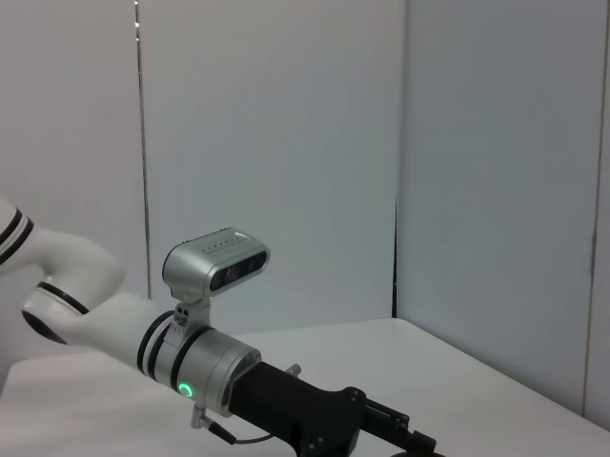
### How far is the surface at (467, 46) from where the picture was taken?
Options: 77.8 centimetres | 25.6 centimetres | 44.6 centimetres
77.8 centimetres

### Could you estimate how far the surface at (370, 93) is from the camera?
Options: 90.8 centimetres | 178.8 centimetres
90.8 centimetres

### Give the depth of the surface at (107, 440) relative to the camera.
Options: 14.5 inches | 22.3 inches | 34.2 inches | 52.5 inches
22.3 inches

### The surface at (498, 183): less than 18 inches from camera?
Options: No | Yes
No

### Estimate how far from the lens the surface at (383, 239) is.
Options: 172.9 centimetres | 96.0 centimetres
96.0 centimetres

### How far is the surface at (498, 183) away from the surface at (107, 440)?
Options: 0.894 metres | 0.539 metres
0.539 metres

